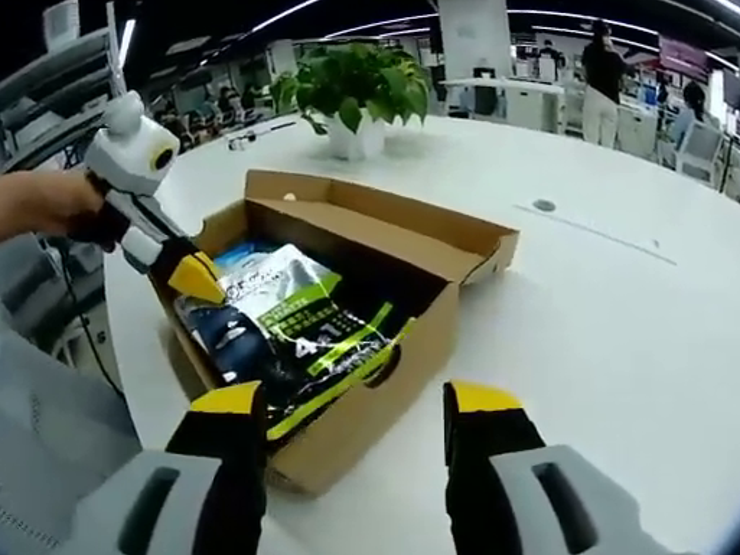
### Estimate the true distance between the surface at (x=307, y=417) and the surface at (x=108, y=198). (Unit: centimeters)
21 cm

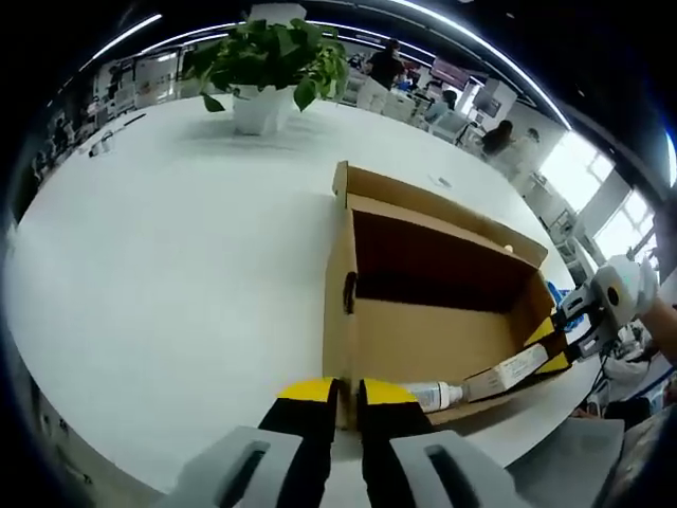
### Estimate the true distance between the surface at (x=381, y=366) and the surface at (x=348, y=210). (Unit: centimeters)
14 cm

